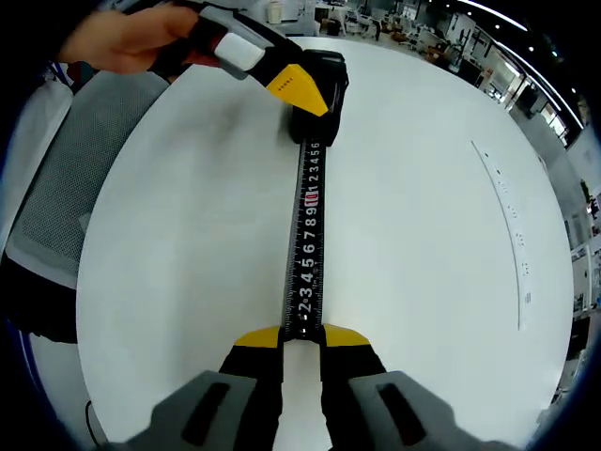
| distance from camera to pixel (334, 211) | 15.8 cm. |
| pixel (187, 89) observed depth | 24.3 cm. |
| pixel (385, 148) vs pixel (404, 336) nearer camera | Pixel (404, 336). |
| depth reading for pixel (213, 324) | 12.4 cm. |
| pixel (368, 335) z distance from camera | 12.5 cm. |
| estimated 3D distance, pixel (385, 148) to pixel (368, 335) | 18.0 cm. |
